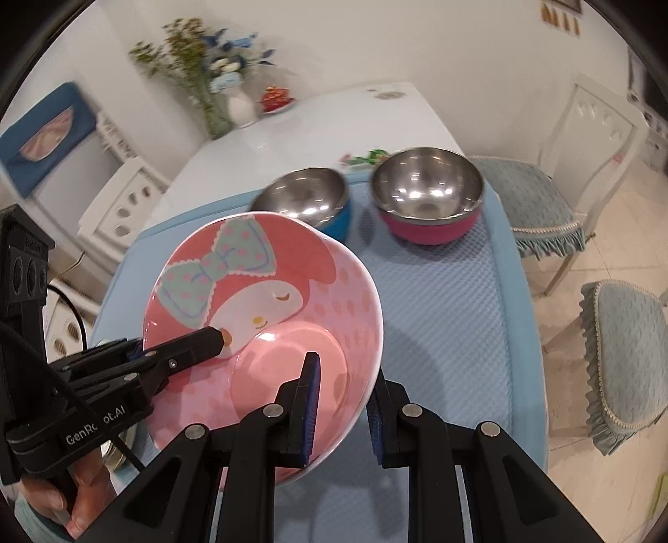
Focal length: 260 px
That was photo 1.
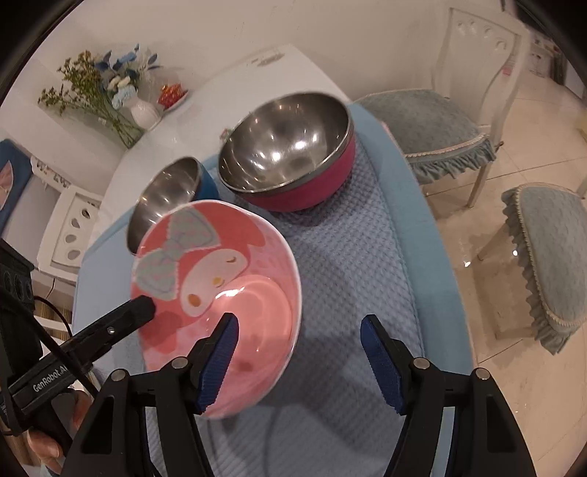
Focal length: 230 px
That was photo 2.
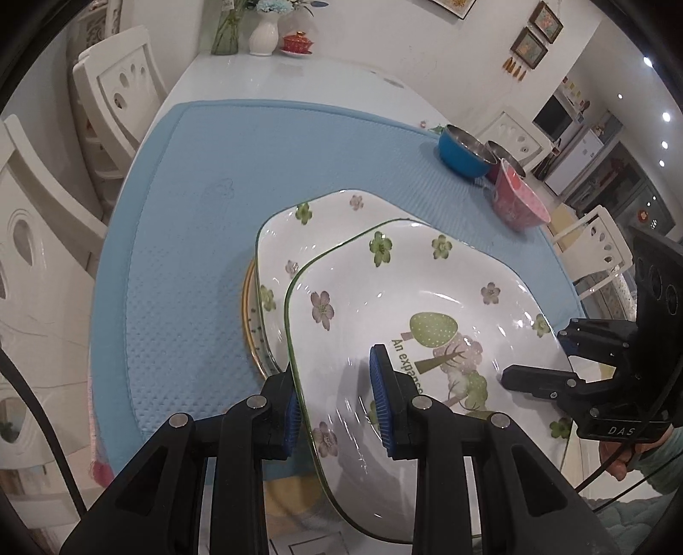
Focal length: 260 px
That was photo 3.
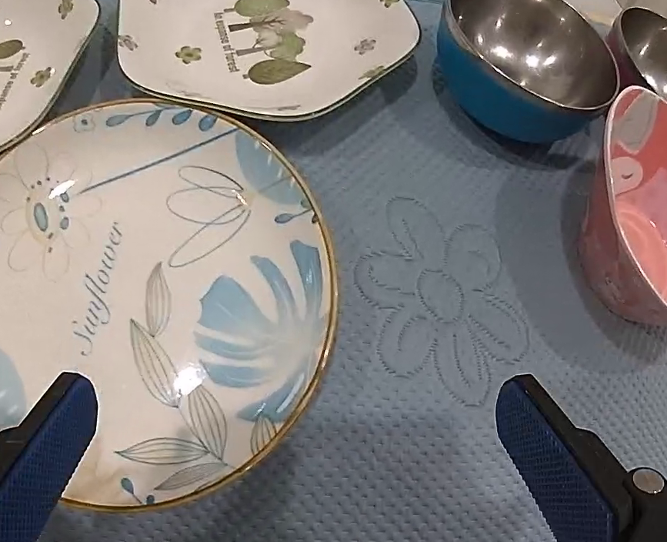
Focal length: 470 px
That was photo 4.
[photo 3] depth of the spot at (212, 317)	171 millimetres.
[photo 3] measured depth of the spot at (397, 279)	154 millimetres.
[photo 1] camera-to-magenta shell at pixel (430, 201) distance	250 millimetres.
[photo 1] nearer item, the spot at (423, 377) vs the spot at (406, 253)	The spot at (423, 377).
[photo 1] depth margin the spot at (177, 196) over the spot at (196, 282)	404 millimetres.
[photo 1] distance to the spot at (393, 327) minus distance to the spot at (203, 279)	75 millimetres.
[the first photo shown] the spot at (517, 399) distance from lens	155 millimetres.
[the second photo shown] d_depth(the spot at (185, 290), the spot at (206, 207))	24 millimetres.
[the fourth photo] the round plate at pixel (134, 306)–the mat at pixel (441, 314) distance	157 millimetres.
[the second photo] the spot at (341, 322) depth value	151 millimetres.
